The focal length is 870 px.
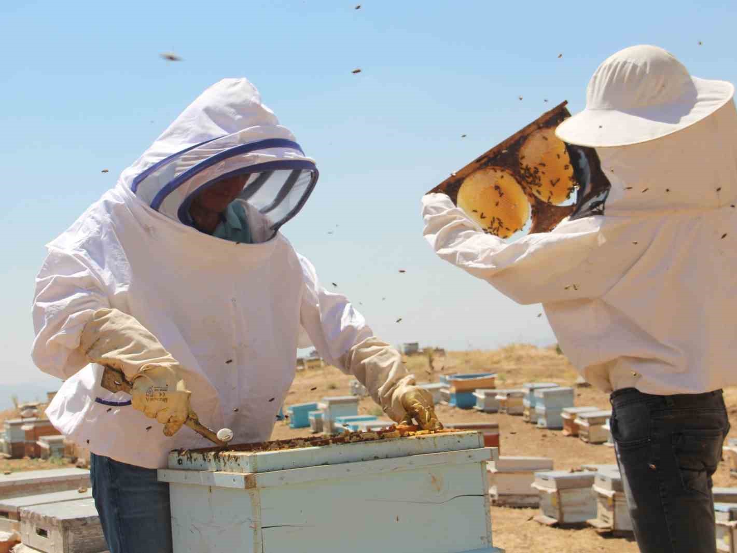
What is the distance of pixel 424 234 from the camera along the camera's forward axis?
395 cm

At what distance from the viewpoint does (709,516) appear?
10.8 ft

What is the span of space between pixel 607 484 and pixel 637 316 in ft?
13.5

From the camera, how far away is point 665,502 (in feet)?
10.7

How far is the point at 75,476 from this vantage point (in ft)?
17.1

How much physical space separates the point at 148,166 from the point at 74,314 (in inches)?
25.7

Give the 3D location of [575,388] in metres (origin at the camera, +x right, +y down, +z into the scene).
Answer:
(4.02, 2.18, 16.95)

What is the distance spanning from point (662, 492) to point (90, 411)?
2.09 meters

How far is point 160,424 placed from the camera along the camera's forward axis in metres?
2.87

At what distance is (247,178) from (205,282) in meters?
0.47

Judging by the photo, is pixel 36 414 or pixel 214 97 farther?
pixel 36 414

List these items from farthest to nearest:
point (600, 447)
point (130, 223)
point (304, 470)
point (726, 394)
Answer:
point (726, 394), point (600, 447), point (130, 223), point (304, 470)

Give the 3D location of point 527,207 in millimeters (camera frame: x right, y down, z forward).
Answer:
(757, -327, 4155)

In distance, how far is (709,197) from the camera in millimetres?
3376

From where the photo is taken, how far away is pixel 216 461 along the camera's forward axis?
2526mm

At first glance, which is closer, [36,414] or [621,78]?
[621,78]

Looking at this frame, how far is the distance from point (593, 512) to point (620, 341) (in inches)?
183

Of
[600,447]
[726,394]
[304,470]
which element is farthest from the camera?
[726,394]

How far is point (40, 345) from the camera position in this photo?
2.75 metres

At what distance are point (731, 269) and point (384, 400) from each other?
56.5 inches

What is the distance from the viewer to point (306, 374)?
24.9 metres

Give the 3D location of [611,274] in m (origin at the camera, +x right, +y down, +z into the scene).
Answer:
(0.96, -0.01, 3.44)

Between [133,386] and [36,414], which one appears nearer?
[133,386]
